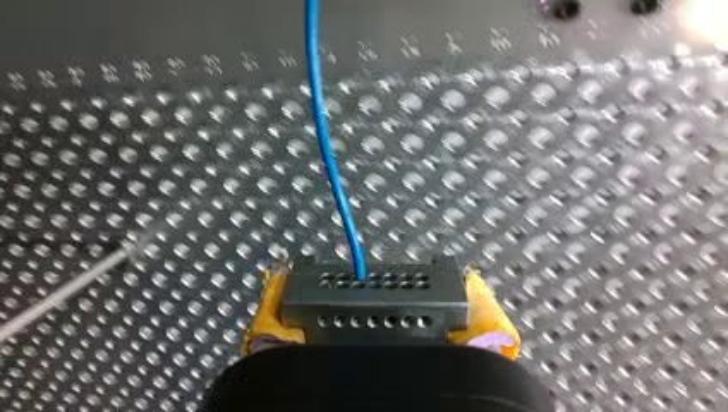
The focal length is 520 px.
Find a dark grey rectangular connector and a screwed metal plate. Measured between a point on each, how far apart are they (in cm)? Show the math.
Dark grey rectangular connector: pixel (400, 308), depth ≈ 11.2 cm
Screwed metal plate: pixel (531, 127), depth ≈ 24.1 cm
Gap in the image plane ≈ 9.3 cm
Depth gap = 24.1 - 11.2 = 12.9 cm
Distance = √(gap in the image plane² + depth gap²) = √(9.3² + 12.9²) = 15.9 cm
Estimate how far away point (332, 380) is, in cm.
7.8
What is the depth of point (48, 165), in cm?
30.6
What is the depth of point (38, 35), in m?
0.275
